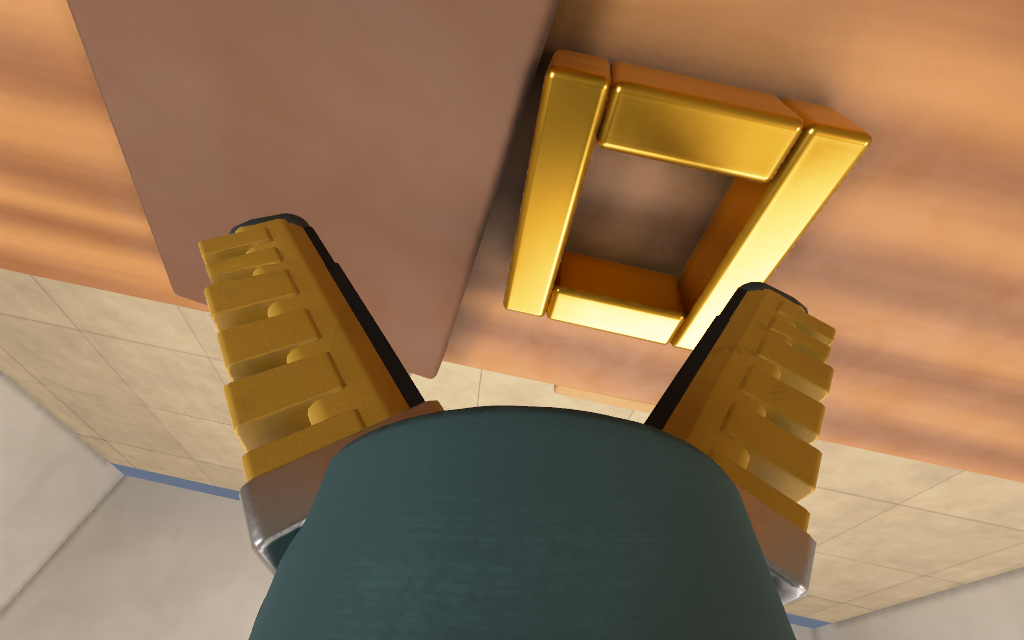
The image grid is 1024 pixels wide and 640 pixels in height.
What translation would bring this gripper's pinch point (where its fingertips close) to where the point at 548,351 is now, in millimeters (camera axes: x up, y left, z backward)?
(-26, -17, -116)

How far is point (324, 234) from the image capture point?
17.5 cm

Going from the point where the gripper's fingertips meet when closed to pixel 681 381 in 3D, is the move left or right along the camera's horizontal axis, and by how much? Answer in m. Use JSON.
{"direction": "right", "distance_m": 0.030}

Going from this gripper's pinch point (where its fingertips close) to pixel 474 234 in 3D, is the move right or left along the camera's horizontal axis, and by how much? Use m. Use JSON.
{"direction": "left", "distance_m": 0.019}

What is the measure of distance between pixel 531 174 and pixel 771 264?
90 millimetres

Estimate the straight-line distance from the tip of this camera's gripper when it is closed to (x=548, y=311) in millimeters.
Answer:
59

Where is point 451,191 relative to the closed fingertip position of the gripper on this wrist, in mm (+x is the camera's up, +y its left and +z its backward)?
(40, 27, -34)

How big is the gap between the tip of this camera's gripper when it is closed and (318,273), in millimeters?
55

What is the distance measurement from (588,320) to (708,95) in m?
0.090

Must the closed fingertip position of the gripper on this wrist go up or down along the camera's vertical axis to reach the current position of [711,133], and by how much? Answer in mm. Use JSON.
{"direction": "up", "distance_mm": 46}

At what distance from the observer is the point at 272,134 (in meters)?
0.148

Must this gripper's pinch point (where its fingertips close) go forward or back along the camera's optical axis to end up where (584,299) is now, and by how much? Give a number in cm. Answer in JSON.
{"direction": "forward", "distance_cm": 4.8}

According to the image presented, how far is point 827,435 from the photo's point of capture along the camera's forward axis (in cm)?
24.5

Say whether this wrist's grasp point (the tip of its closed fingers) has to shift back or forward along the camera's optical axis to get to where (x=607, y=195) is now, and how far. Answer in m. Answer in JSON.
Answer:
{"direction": "forward", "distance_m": 0.048}

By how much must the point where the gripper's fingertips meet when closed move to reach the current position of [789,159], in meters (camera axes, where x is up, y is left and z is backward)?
(0.040, -0.079, -0.002)

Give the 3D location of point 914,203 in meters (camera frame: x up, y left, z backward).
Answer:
(0.043, -0.149, -0.149)

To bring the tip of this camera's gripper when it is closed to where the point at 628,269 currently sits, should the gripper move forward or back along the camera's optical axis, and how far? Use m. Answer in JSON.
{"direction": "forward", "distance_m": 0.064}

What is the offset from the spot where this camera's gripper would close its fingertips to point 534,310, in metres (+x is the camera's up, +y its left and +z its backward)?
(-0.004, -0.006, -0.057)

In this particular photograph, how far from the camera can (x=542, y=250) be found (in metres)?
0.154

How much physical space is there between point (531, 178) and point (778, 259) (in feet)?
0.297
